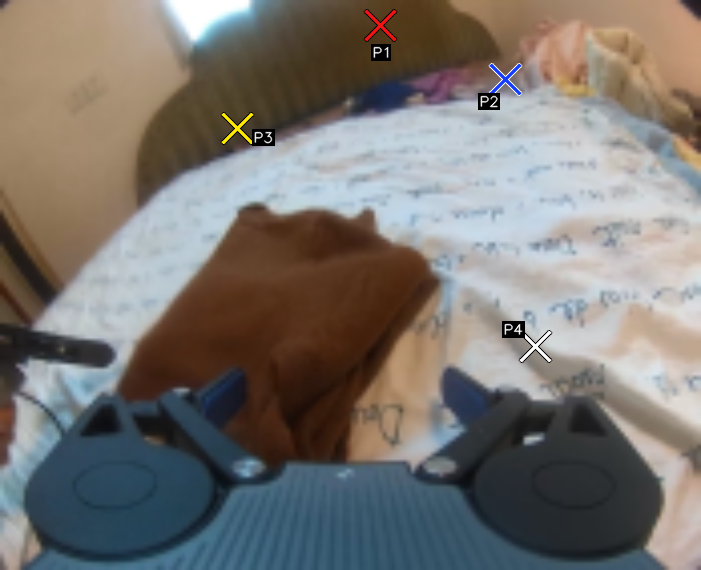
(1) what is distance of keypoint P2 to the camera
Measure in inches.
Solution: 39.8
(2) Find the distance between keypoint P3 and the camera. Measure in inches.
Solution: 42.7
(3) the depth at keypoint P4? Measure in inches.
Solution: 6.4
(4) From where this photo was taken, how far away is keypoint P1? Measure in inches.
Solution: 44.3
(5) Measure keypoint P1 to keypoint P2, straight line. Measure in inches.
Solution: 24.5
